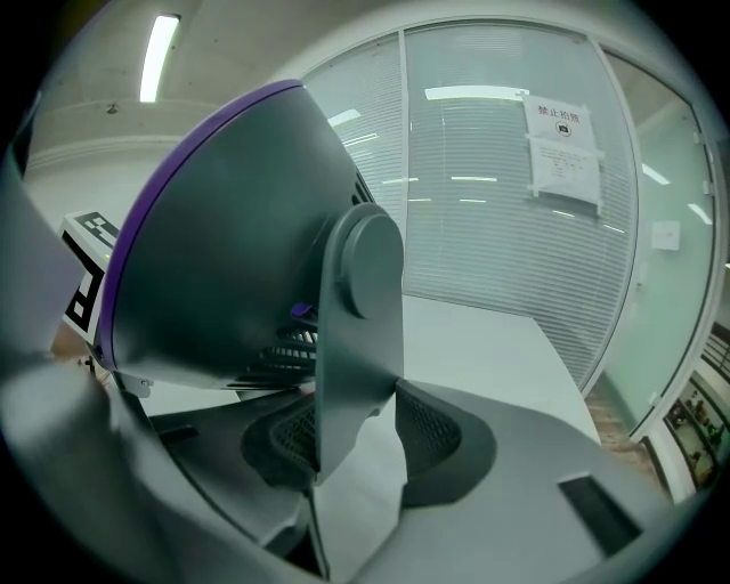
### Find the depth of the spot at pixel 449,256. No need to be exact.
70 centimeters

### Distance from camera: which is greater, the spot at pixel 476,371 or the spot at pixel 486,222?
the spot at pixel 486,222

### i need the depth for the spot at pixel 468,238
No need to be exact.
64 centimeters

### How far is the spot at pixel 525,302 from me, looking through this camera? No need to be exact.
58 centimeters

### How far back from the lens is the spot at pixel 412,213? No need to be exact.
73 centimeters

